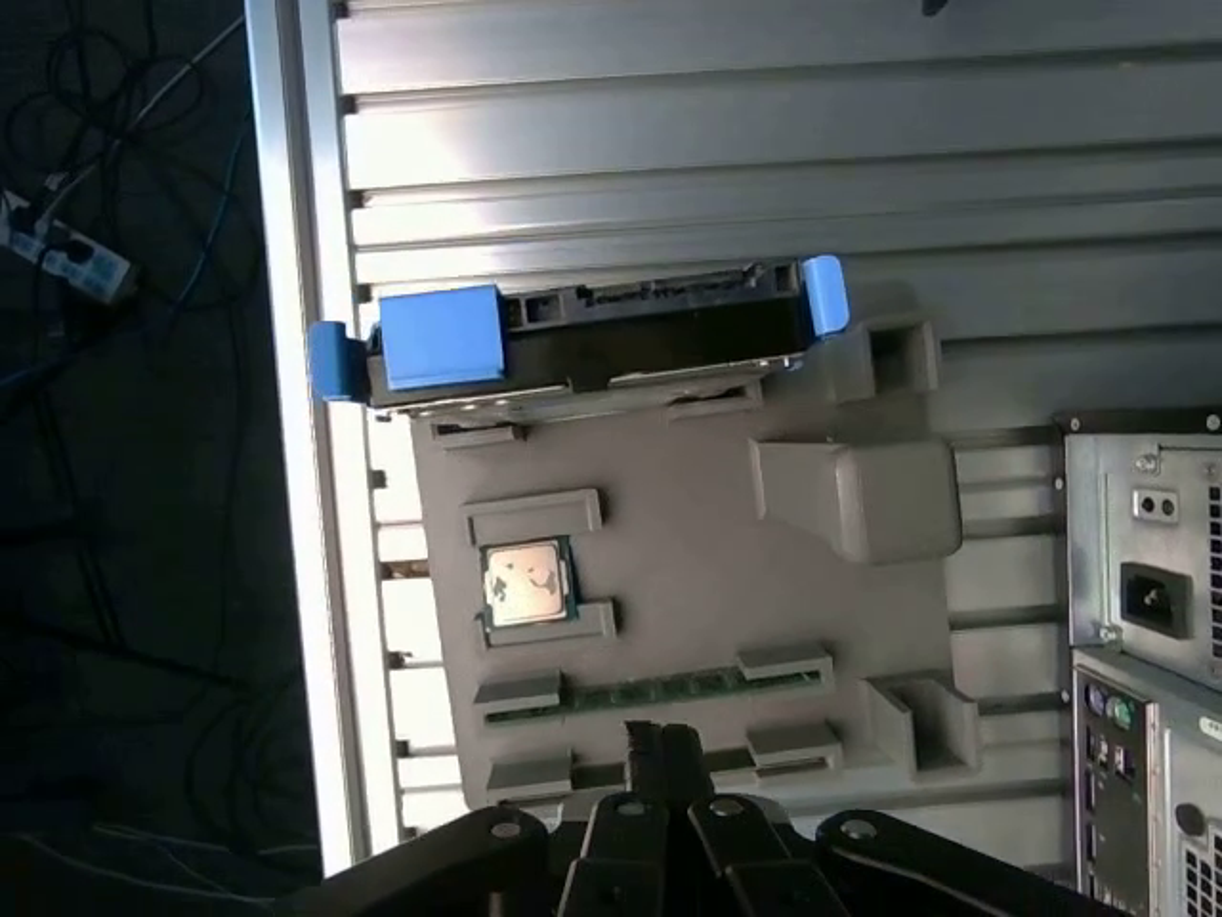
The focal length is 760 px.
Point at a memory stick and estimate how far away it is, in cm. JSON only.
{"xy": [652, 692], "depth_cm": 30.9}
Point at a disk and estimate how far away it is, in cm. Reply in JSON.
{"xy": [631, 321], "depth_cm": 16.7}
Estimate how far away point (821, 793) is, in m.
0.333
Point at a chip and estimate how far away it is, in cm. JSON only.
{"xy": [526, 583], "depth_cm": 30.9}
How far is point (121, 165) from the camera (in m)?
1.087
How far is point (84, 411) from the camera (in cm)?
110.1
